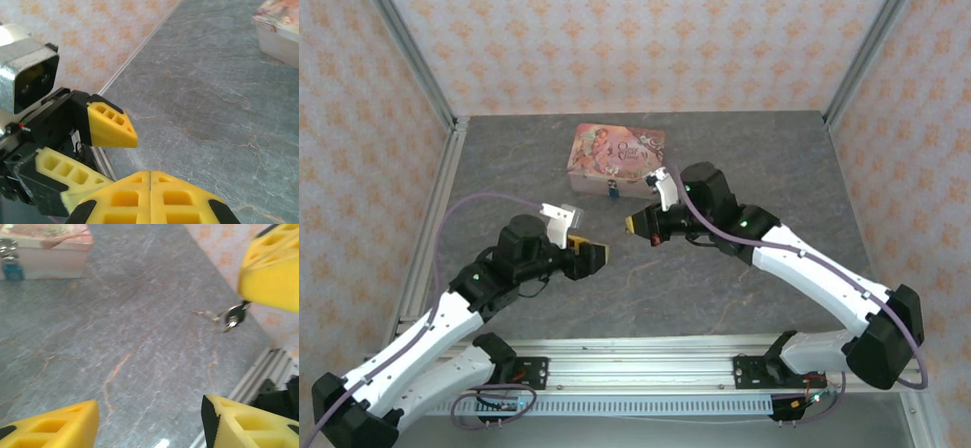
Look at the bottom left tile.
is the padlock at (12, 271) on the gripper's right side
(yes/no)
No
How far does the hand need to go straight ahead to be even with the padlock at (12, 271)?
About 8.5 in
